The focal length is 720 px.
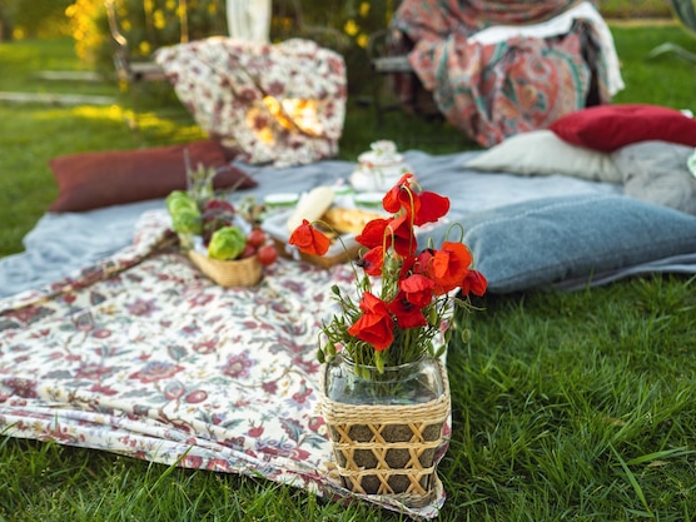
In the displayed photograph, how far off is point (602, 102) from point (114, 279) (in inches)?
139

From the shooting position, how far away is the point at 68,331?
7.81 ft

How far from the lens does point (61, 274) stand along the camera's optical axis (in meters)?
2.95

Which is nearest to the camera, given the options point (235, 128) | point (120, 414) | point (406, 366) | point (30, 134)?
point (406, 366)

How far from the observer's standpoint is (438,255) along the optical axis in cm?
130

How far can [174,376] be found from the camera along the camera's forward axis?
81.6 inches

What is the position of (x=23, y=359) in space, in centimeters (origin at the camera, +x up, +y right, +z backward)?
(-30, -99, -218)

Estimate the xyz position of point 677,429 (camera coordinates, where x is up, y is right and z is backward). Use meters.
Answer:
(-0.40, 0.78, -1.73)

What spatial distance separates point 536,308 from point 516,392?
551 millimetres

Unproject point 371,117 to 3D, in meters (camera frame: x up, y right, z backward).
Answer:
(1.18, 0.19, -5.93)

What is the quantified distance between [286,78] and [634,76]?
146 inches

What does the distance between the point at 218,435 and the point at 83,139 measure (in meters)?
4.28

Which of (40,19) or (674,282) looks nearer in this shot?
(674,282)

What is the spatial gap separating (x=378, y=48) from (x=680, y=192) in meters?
3.61

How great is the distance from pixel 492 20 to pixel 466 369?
412 centimetres

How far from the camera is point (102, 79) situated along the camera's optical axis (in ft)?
26.3

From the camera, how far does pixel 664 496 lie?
1.52m

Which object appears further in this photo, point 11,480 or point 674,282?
point 674,282

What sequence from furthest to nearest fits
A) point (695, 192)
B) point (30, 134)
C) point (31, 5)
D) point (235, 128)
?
point (31, 5), point (30, 134), point (235, 128), point (695, 192)

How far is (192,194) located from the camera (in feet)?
9.64

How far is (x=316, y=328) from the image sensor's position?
231cm

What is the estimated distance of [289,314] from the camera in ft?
8.11

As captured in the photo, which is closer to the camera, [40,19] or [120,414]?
[120,414]
